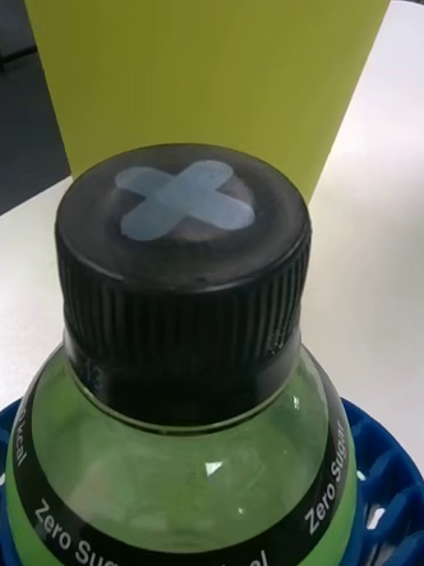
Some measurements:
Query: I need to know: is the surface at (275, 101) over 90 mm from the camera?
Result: yes
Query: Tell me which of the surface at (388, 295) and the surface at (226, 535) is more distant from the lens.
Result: The surface at (388, 295) is the more distant one.
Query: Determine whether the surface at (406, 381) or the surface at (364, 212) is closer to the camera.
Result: That's the surface at (406, 381).
